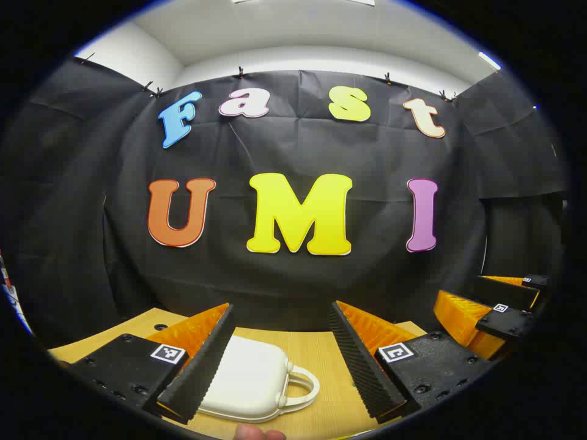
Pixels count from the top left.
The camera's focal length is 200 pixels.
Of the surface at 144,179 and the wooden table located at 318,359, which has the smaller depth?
the wooden table located at 318,359
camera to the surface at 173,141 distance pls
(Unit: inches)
approx. 24.6in
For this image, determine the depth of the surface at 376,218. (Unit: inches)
approx. 25.5in
